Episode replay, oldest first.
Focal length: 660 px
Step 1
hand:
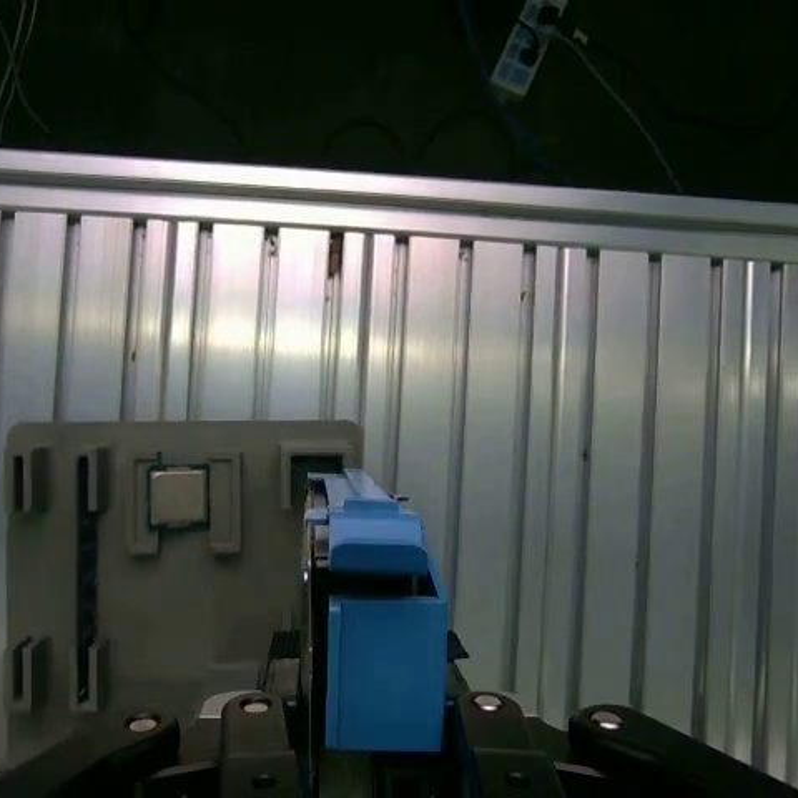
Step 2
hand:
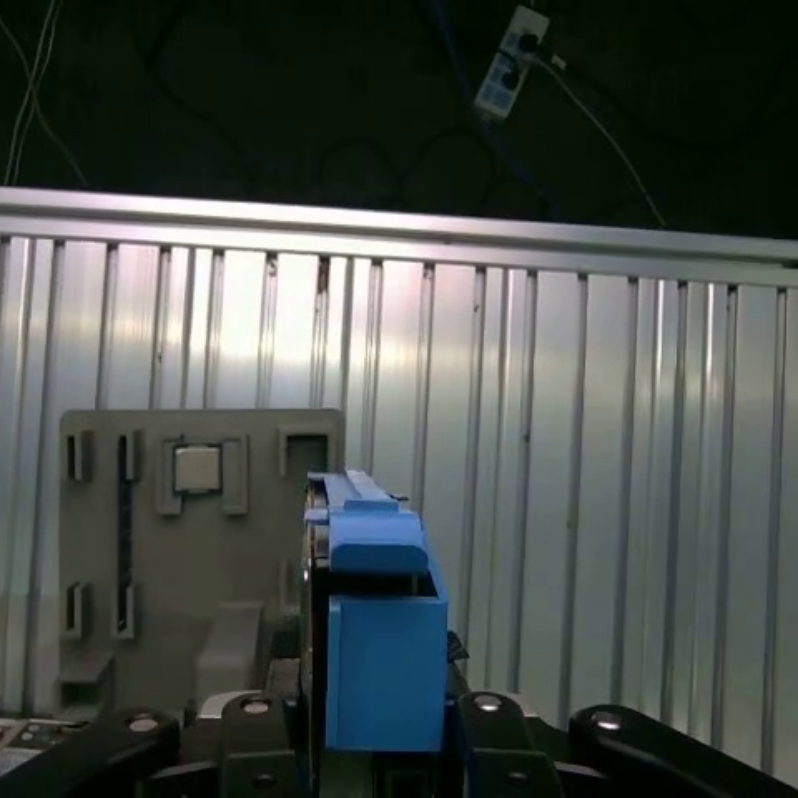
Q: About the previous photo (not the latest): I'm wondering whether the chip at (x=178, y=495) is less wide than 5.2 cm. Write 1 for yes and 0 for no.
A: 1
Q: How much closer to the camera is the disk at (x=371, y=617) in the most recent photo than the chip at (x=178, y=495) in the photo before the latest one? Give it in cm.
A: 26.5 cm.
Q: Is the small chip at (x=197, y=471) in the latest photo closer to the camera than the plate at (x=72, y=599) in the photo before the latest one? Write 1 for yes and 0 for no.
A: 0
